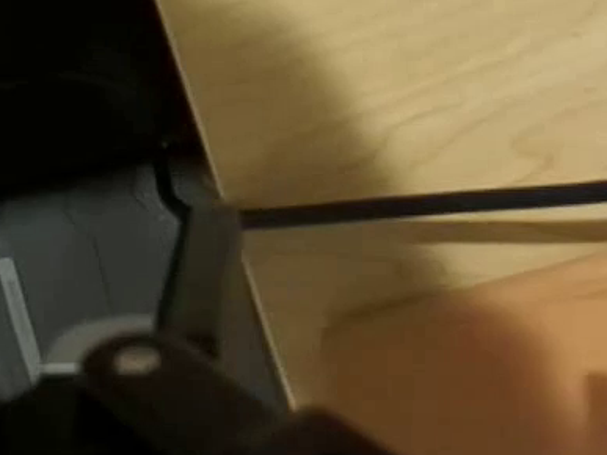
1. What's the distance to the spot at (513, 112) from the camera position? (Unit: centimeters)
Roughly 33.9 centimeters from the viewpoint.
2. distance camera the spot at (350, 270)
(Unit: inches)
Maybe 14.1 inches.
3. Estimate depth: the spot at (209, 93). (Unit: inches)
Somewhere near 13.8 inches.
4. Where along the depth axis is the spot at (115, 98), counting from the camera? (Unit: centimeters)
Depth: 89.5 centimeters.
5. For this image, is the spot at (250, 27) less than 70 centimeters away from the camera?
Yep
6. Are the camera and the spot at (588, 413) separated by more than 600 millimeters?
Nope
